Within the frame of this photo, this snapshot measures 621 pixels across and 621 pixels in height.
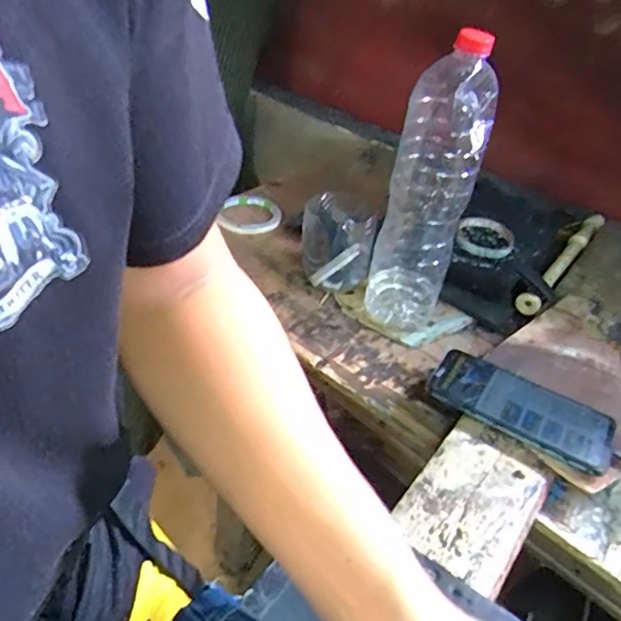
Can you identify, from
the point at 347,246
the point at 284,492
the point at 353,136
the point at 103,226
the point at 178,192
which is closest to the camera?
the point at 103,226

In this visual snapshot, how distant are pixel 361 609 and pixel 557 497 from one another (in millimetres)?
296

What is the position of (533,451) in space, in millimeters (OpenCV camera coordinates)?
(203, 129, 505)

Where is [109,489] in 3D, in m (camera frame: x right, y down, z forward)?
(-0.139, 0.124, 0.382)

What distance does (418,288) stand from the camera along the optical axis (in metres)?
0.674

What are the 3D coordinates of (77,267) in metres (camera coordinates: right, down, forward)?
(-0.086, -0.016, 0.205)

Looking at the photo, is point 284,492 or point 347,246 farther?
point 347,246

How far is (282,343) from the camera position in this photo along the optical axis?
0.346m

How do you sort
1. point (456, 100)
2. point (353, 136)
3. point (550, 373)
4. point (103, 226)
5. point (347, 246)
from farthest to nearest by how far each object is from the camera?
point (353, 136) → point (347, 246) → point (550, 373) → point (456, 100) → point (103, 226)

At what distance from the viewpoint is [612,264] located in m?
0.770

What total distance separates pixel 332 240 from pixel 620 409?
35.7 centimetres

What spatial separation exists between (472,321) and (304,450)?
1.425 ft

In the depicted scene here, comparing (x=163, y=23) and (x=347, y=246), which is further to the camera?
(x=347, y=246)

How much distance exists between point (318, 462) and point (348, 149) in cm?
92.6

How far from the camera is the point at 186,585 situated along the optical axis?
0.546 metres

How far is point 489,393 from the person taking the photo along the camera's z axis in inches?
21.11

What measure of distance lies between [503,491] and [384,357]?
202mm

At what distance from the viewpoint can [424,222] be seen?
0.594 meters

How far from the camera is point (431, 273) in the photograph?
64.4 cm

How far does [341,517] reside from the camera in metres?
0.302

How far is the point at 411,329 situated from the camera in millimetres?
664

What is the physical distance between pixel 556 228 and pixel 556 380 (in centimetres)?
38.8

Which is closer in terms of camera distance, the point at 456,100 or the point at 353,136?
the point at 456,100
